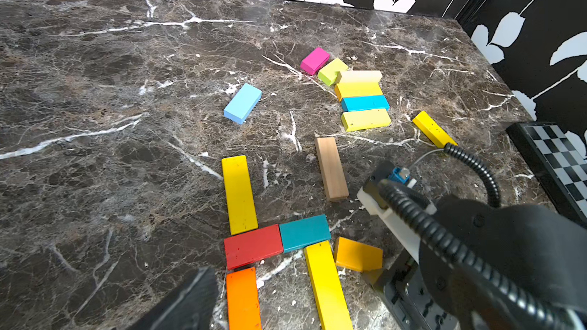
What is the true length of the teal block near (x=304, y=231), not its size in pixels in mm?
Roughly 59 mm

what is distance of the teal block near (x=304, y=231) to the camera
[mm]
Roughly 296 mm

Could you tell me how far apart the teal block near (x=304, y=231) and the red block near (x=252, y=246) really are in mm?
Roughly 61 mm

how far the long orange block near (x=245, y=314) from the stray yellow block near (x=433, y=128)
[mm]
Roughly 403 mm

